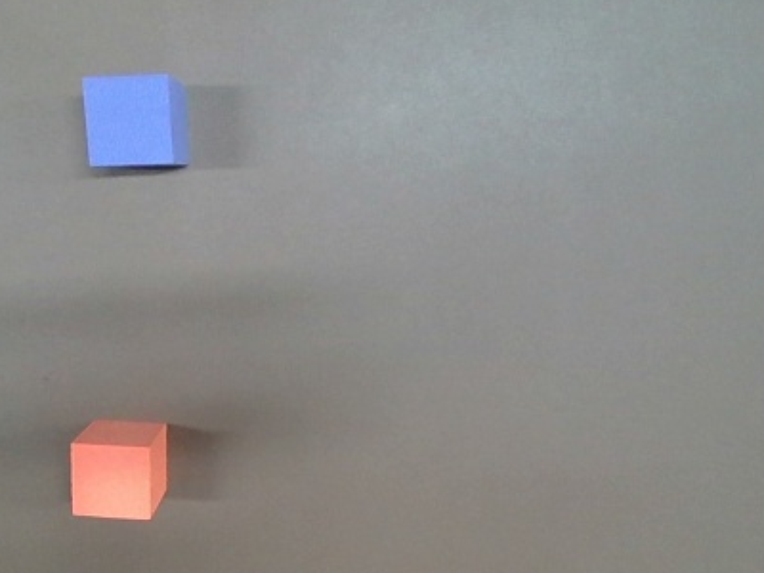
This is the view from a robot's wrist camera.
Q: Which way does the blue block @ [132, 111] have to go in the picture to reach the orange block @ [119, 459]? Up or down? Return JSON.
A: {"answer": "down"}
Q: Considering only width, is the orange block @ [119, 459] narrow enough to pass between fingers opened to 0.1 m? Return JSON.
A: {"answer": true}
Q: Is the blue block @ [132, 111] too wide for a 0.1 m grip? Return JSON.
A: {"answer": false}
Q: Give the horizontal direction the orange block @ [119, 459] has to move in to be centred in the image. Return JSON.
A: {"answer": "right"}
